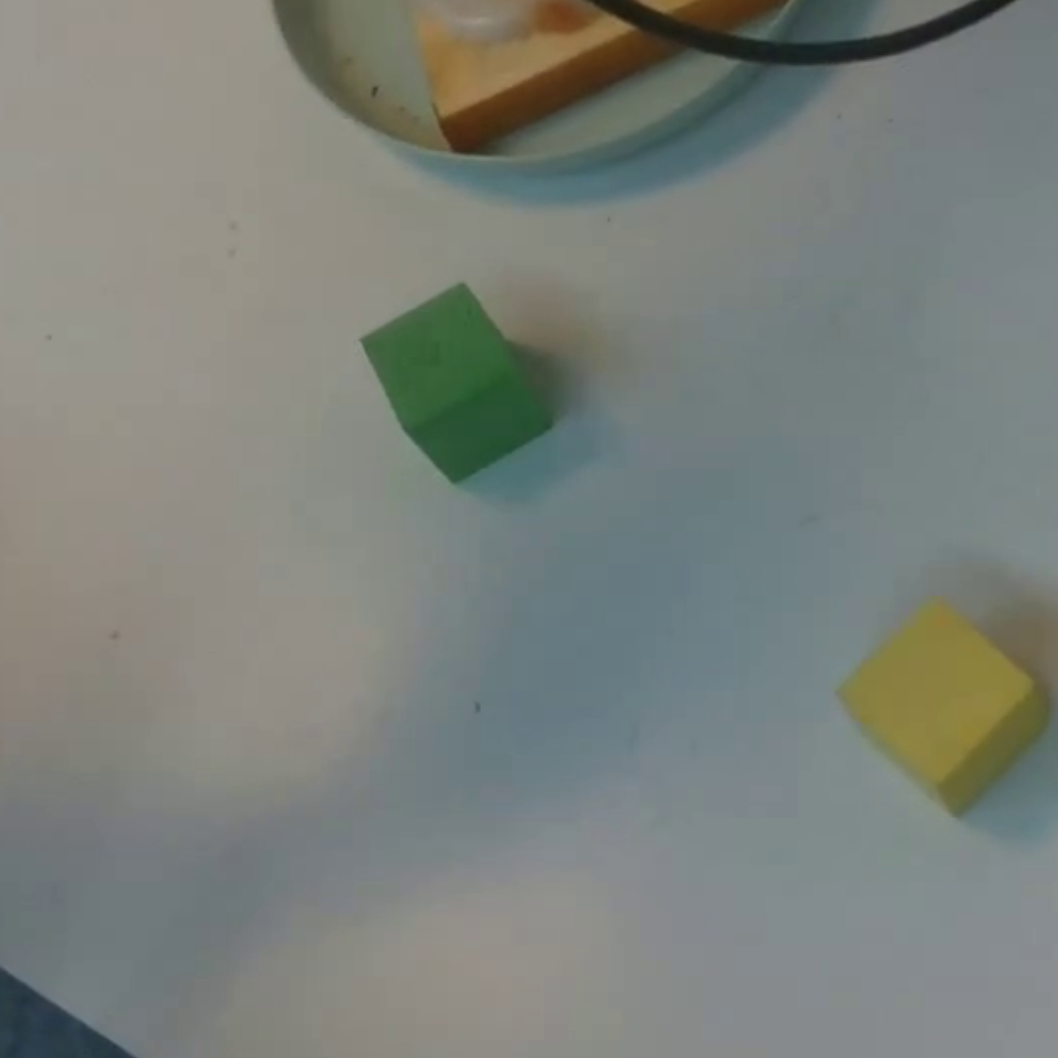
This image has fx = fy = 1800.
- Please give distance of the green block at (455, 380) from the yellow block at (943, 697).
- About 161 millimetres.
